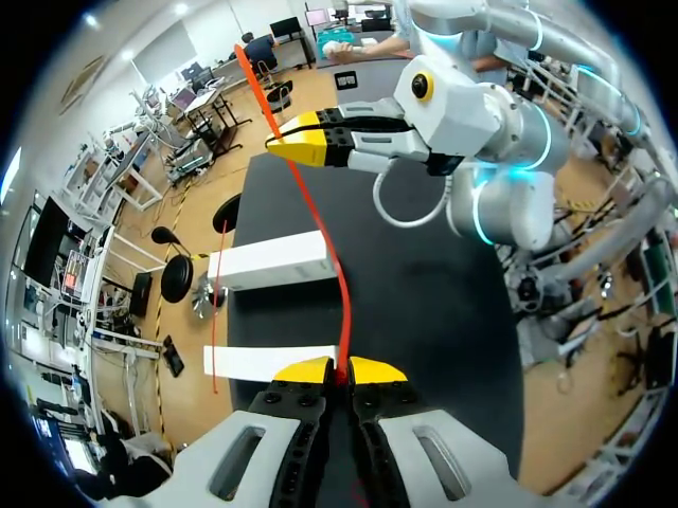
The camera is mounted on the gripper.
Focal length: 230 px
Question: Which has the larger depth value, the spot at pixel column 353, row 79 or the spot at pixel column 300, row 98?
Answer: Looks like the spot at pixel column 300, row 98.

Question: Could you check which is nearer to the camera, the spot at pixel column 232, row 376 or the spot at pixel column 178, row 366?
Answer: The closer one is the spot at pixel column 232, row 376.

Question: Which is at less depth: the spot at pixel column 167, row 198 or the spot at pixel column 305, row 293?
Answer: The spot at pixel column 305, row 293 is the nearer one.

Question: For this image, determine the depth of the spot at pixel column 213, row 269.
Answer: It's about 0.44 m away.

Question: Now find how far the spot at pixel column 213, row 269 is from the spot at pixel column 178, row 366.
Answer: Around 1.51 m, point to point.

